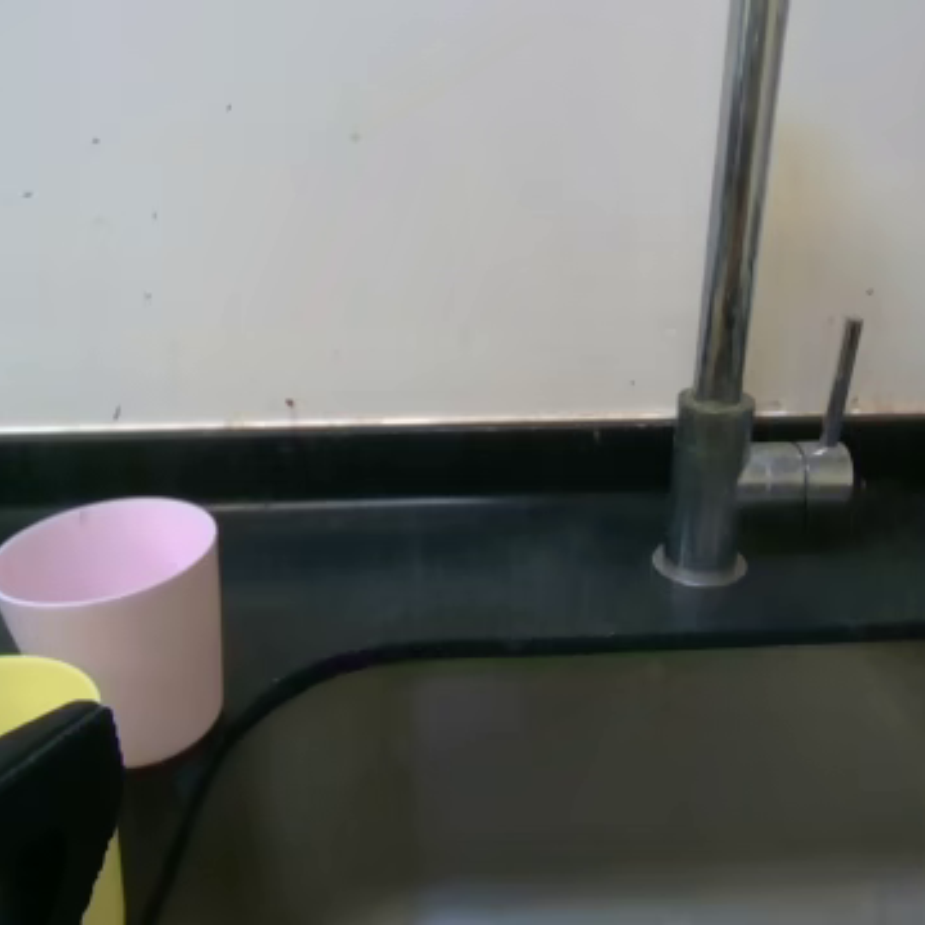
Query: To get the faucet more centred, should the arm rotate the camera a bit left?
Result: No
Query: A person faces the camera. To push the pink cup toward the faucet, which way should they slide it, their left or right?
Result: Left
Query: If this photo were rotated a quarter turn anticlockwise, which part would the pink cup end up in, bottom or top?
Result: Bottom
